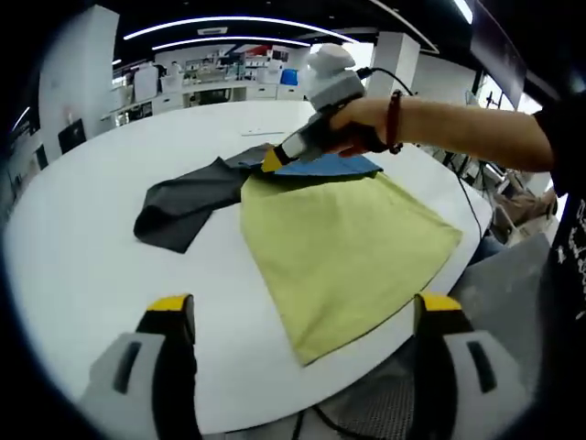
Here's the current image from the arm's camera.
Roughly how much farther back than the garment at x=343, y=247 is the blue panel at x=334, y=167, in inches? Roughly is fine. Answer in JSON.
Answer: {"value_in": 6}
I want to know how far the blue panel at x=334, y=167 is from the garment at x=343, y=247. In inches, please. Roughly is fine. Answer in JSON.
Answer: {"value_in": 8}
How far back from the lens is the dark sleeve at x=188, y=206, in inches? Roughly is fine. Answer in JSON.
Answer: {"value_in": 10}
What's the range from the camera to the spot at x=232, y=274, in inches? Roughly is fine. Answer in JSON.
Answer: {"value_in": 8}
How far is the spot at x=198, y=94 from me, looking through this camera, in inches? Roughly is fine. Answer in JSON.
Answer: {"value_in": 92}
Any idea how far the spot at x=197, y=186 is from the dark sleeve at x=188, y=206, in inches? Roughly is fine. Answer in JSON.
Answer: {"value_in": 2}
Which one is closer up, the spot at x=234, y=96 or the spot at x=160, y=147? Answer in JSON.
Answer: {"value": "spot at x=160, y=147"}
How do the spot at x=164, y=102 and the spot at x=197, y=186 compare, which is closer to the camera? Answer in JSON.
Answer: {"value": "spot at x=197, y=186"}
